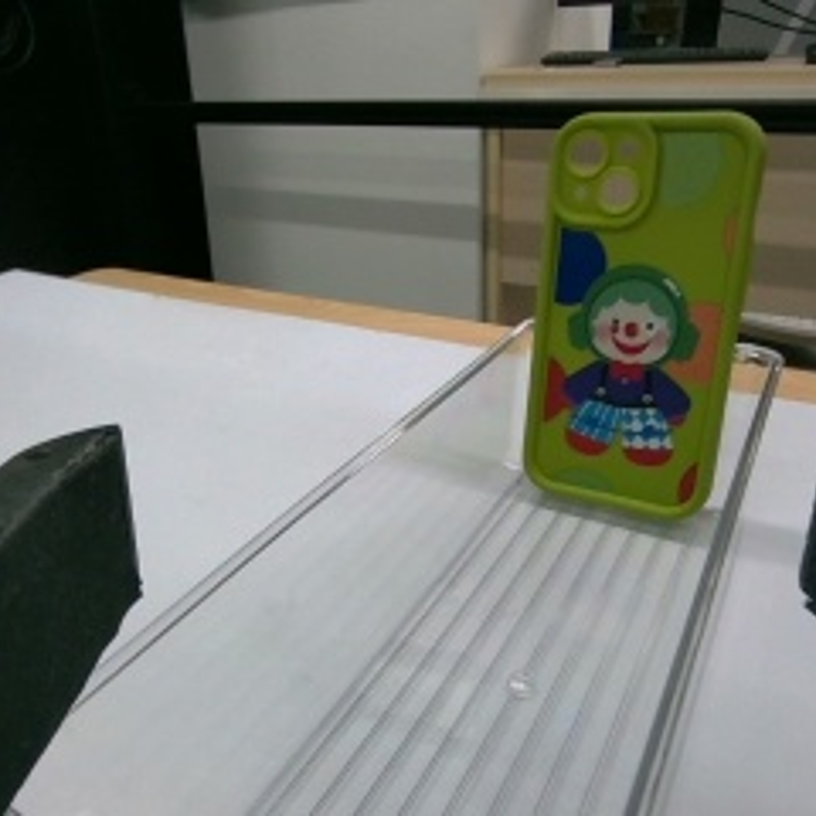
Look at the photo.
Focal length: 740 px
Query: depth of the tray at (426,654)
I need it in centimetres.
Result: 23.9 centimetres, roughly.
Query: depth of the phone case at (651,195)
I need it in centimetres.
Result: 26.6 centimetres, roughly.
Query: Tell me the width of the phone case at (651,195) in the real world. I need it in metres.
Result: Maybe 0.074 metres.
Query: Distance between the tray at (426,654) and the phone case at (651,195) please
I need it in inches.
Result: Approximately 7.1 inches.
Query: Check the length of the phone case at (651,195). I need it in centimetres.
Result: It's about 14.9 centimetres long.
